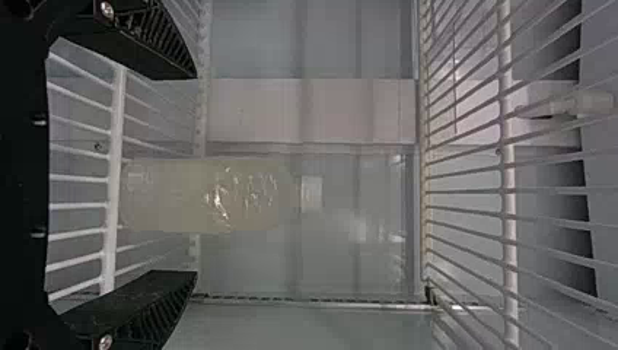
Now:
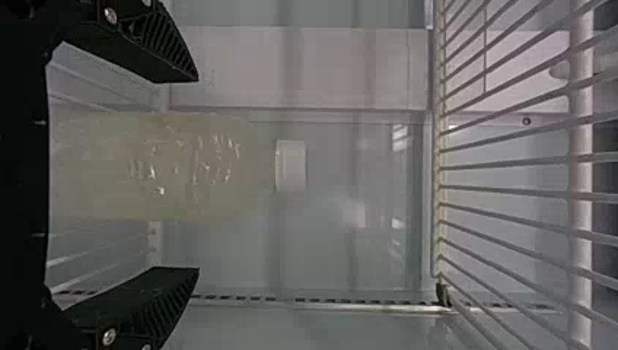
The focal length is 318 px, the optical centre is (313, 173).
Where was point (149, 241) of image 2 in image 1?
[190, 251]
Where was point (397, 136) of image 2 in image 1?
[392, 164]
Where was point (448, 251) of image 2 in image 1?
[434, 260]
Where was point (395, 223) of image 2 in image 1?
[392, 237]
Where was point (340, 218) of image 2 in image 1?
[346, 232]
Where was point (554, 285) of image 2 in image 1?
[525, 288]
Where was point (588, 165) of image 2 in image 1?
[512, 197]
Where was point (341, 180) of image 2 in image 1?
[347, 201]
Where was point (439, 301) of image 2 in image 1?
[427, 300]
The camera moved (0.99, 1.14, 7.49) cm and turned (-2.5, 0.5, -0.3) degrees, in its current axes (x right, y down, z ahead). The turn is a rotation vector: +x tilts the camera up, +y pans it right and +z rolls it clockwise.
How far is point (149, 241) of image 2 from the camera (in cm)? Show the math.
Same point in image 1: (190, 251)
Lens distortion: small
Without the rotation = (190, 251) rotated by (2.5, -0.5, 0.3) degrees = (188, 236)
Parallax in x = 188 - 149 = 39 px
Pixels from centre = 188 - 313 = -125 px
Depth = (focal length * move right - pixels from centre * move ahead) / parallax = (318 * 0.99 - (-125) * 7.49) / 39 = (314.82 - (-936.25)) / 39 = 1251.07 / 39 = 32.1 cm
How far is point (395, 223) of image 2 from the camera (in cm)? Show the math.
Same point in image 1: (392, 237)
Lens distortion: small
Without the rotation = (392, 237) rotated by (2.5, -0.5, 0.3) degrees = (388, 223)
Parallax in x = 388 - 395 = -7 px, too small to triangulate
Depth by eye ~ 34.1 cm
